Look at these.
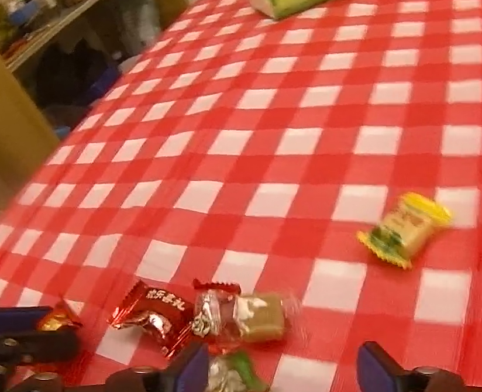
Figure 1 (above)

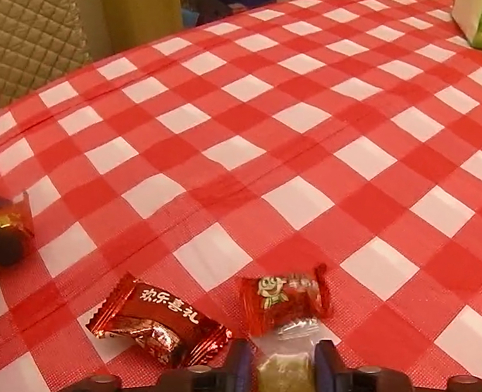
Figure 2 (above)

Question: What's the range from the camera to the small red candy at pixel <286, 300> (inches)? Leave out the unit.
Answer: 6.2

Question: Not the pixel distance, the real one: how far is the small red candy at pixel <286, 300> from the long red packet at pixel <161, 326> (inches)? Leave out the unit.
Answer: 2.0

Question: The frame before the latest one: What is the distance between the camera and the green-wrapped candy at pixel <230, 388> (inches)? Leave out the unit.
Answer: 7.0

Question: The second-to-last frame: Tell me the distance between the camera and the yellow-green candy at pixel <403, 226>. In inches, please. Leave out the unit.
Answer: 8.2

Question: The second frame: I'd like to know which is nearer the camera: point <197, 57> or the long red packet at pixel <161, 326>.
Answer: long red packet at pixel <161, 326>

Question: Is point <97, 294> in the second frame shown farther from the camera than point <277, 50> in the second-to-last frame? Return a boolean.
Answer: false

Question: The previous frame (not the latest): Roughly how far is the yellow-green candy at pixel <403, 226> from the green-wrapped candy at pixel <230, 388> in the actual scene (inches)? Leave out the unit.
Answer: 4.5

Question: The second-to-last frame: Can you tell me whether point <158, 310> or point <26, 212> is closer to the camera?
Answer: point <158, 310>

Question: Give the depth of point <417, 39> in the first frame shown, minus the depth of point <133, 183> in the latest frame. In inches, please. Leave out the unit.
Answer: 4.0

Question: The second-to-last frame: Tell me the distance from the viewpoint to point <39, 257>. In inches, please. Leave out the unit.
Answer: 13.2

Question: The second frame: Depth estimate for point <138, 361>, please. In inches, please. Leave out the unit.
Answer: 6.7

